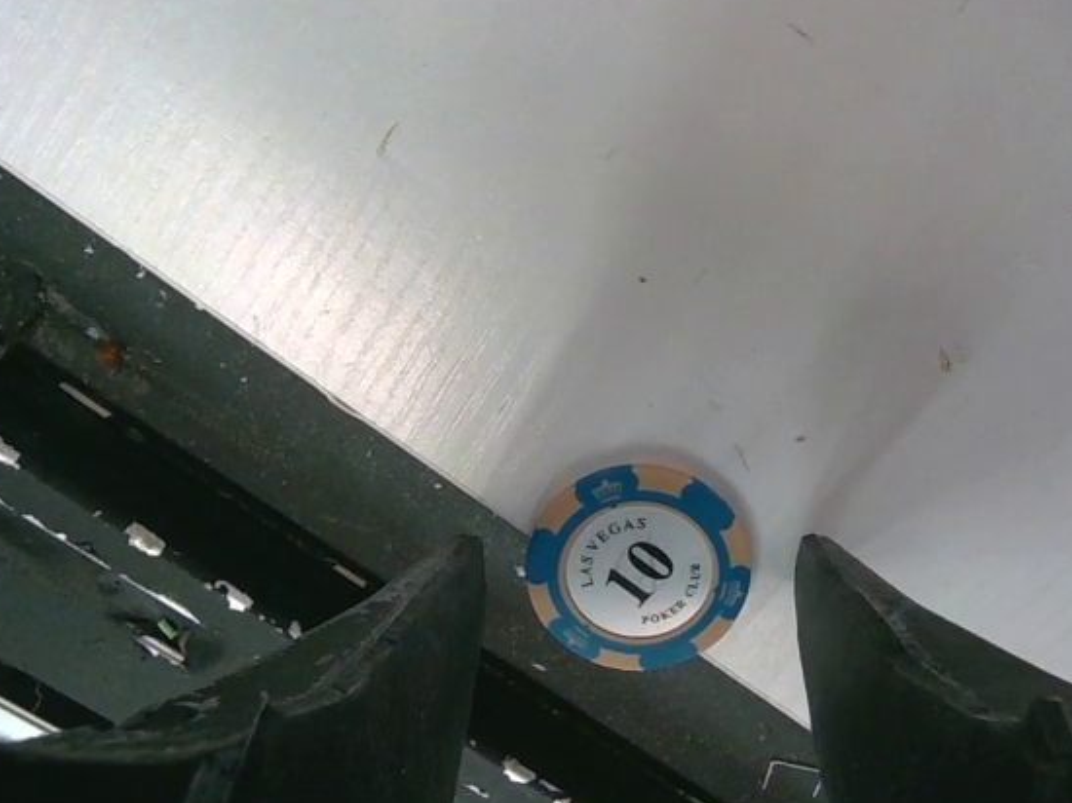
<question>Does the blue poker chip located at [638, 552] measure less than 60 mm from side to side? (yes/no)</question>
<answer>Yes.</answer>
<question>depth from camera for the blue poker chip located at [638, 552]
In mm, please.</question>
<answer>About 147 mm.</answer>
